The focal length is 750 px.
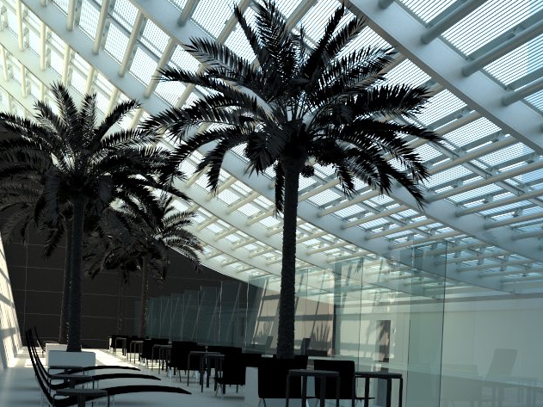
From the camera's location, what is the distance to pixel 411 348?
32.3 feet

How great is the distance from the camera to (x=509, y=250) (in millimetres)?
8795

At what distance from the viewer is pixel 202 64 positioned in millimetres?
19246

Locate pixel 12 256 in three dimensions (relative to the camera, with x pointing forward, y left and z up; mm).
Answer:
(40649, 13627, -2889)

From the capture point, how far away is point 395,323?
37.5 feet

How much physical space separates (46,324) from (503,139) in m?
31.2

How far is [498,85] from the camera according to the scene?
559 inches

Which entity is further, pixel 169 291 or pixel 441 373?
pixel 169 291

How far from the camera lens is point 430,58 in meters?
13.8

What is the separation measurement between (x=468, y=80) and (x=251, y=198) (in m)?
14.4

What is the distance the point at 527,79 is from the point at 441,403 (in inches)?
267

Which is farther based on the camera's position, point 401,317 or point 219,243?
point 219,243

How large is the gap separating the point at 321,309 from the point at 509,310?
249 inches

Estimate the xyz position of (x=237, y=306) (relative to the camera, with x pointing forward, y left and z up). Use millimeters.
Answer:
(20846, 944, -2859)

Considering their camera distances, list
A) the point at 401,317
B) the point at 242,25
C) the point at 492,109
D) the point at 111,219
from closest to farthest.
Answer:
1. the point at 401,317
2. the point at 242,25
3. the point at 492,109
4. the point at 111,219

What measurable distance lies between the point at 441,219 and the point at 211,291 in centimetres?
762

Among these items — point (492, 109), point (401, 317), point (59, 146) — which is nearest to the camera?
point (401, 317)

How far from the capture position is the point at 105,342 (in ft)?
135

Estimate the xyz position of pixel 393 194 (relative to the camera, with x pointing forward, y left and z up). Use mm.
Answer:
(20037, -3230, 243)

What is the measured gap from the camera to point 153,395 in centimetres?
1386

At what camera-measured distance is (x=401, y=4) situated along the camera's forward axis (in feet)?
45.8

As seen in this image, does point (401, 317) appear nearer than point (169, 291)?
Yes

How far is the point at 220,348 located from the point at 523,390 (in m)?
11.4
